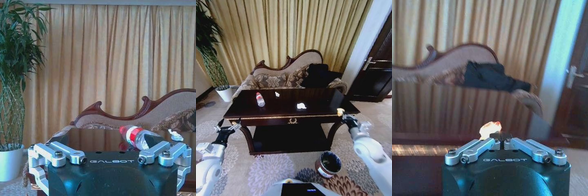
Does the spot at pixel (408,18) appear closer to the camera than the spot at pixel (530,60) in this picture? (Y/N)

Y

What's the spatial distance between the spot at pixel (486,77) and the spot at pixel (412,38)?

~1.43 meters

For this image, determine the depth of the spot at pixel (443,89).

Roughly 0.62 meters.

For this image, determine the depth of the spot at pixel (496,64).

I'd estimate 1.44 meters.

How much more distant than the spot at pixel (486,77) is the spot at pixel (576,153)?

Around 0.62 meters, I think.

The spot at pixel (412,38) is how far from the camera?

It's about 2.08 meters away.

